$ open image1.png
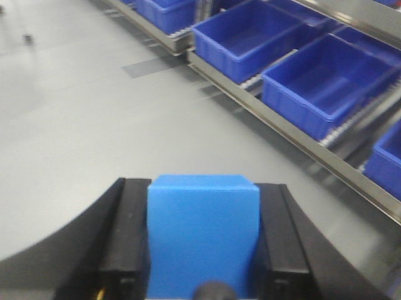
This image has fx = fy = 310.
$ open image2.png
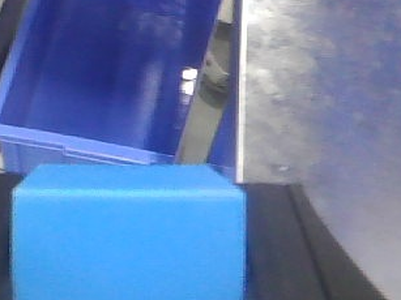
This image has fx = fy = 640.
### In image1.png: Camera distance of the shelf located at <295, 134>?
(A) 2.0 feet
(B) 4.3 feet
B

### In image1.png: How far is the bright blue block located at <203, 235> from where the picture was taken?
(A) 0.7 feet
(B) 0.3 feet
B

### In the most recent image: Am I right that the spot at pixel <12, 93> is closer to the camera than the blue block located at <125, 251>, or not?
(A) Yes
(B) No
B

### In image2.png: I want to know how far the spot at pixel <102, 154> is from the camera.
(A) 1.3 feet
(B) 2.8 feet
B

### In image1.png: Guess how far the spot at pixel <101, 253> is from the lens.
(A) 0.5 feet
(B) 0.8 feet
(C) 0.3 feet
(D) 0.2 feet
C

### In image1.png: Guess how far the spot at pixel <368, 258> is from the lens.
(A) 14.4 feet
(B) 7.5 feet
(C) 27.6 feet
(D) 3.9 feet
D

